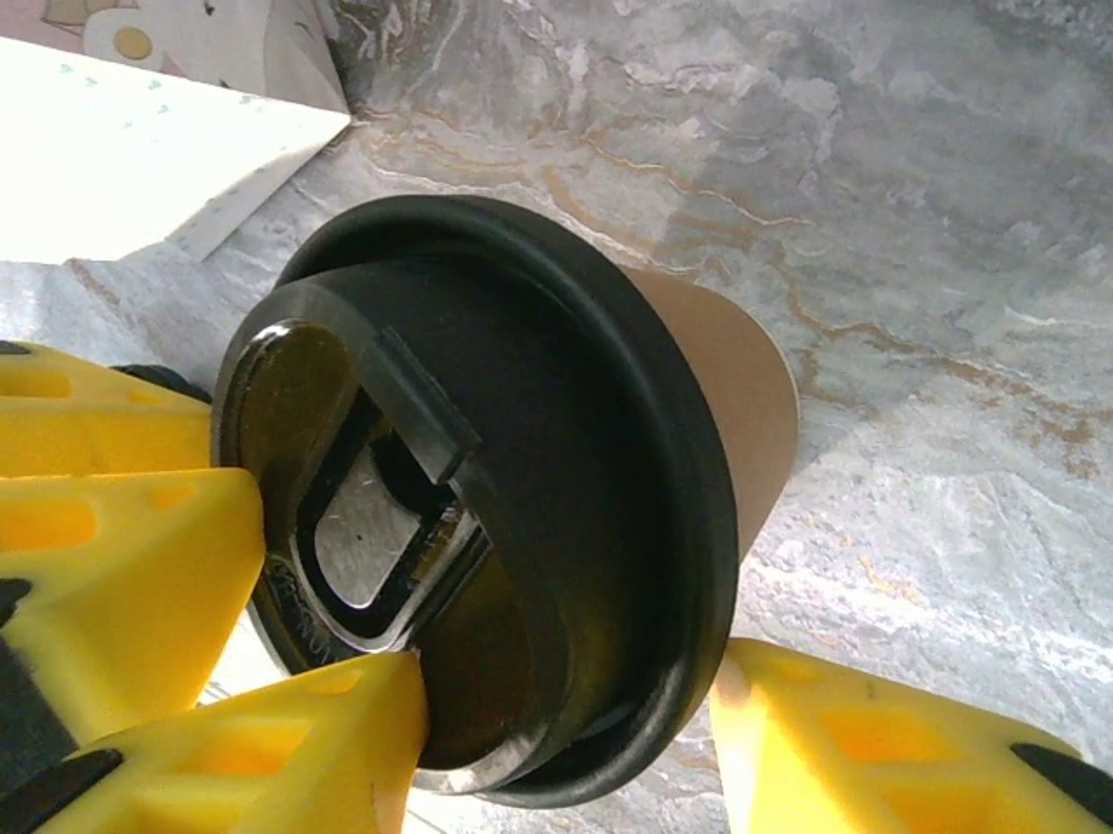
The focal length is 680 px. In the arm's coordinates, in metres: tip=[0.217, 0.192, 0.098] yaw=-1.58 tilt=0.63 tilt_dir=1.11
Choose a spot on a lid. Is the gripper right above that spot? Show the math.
Lid: at (520, 504)
Where the gripper would land: (566, 674)
Offset right in the picture ≈ 0.006 m (measured in the arm's xy plane; from this camera angle, the point appears left of the landing spot)
Offset up in the picture ≈ 0.030 m
Picture right, in the arm's axes = (cos(yaw), sin(yaw)) = (cos(-1.58), sin(-1.58)) = (-0.009, -1.000)
Picture up, in the arm's axes = (-sin(yaw), cos(yaw)) = (1.000, -0.009)
Move = offset right × picture right + offset up × picture up = 0.006 × (-0.009, -1.000) + 0.030 × (1.000, -0.009) = (0.030, -0.006) m
Goal = tip + move = (0.217, 0.192) + (0.030, -0.006) = (0.247, 0.186) m
Length of the move = √(0.030² + (-0.006)²) = 0.031 m
Lined up (within 0.02 m)? 0.031 ≥ 0.02, so no
